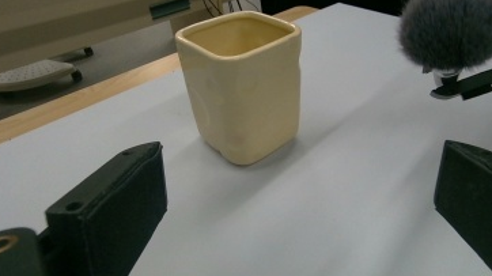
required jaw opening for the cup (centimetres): 9.6
